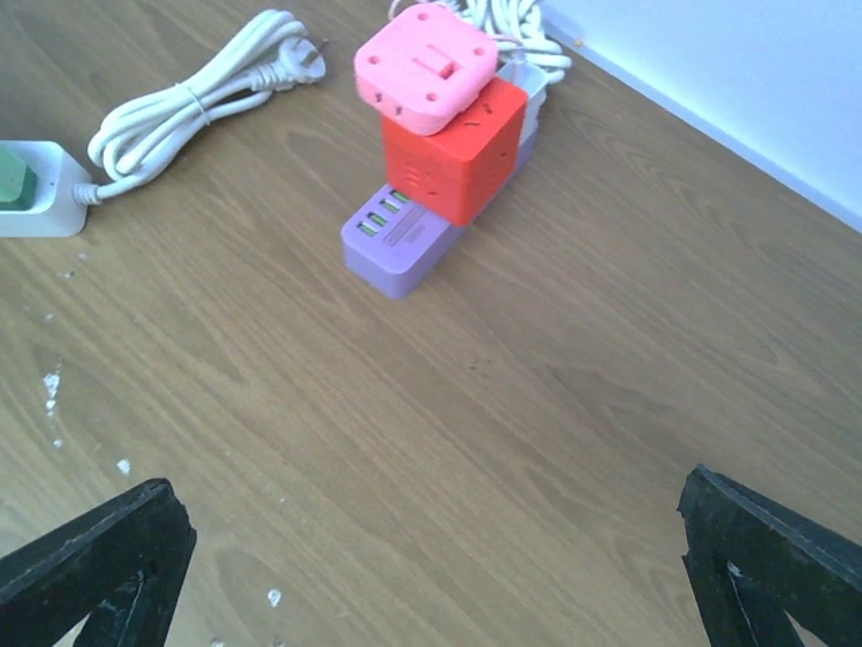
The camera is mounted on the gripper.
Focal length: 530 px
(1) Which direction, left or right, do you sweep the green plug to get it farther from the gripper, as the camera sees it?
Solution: left
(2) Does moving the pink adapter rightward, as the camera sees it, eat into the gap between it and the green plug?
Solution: no
